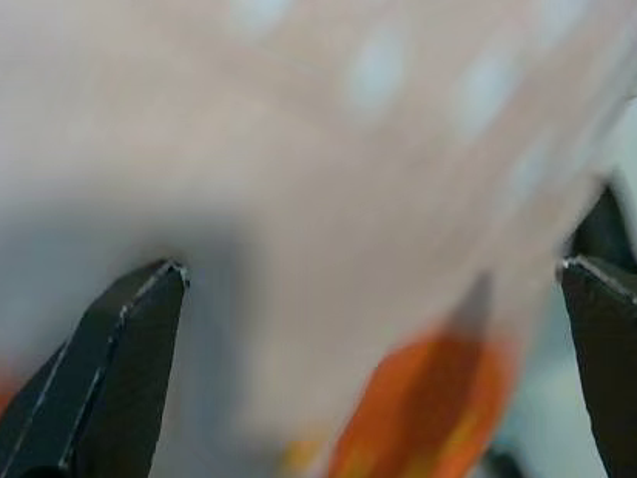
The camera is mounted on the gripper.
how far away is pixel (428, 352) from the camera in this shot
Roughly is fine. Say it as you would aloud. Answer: twelve centimetres
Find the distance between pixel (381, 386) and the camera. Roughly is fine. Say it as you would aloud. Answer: twelve centimetres
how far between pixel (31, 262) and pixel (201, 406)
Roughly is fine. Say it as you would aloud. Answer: five centimetres
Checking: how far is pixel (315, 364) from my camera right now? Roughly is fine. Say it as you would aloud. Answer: twelve centimetres
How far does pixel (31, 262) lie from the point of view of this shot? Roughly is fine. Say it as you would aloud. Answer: eight centimetres
